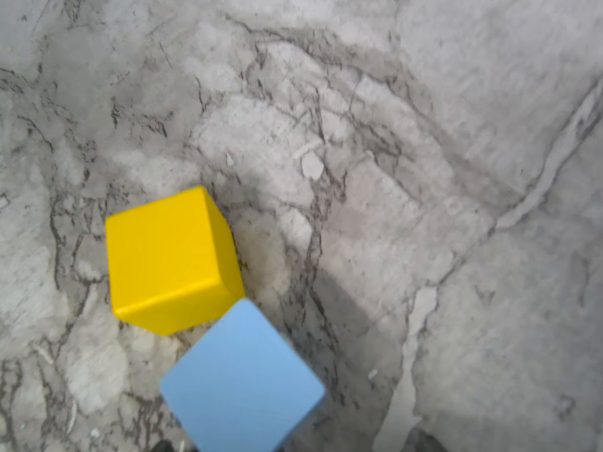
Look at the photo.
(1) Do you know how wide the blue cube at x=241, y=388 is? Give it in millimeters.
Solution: Around 30 mm
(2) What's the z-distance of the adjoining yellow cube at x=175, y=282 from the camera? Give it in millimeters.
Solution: Around 94 mm
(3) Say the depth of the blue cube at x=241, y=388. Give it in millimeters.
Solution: Around 83 mm
